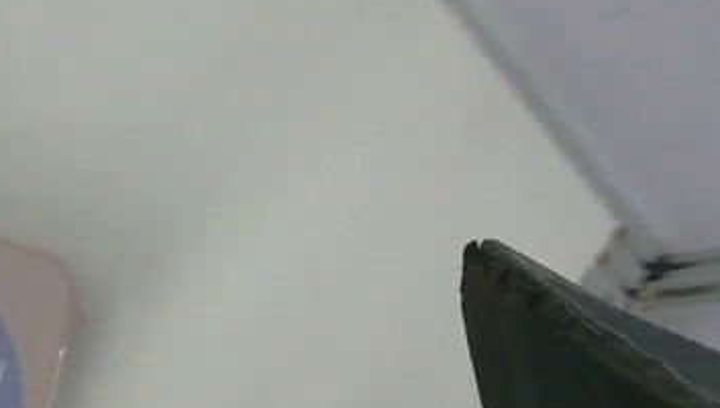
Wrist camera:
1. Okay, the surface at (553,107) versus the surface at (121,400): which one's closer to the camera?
The surface at (121,400)
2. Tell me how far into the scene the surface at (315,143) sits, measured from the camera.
22.1 in
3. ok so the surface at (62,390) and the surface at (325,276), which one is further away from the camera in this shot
The surface at (325,276)
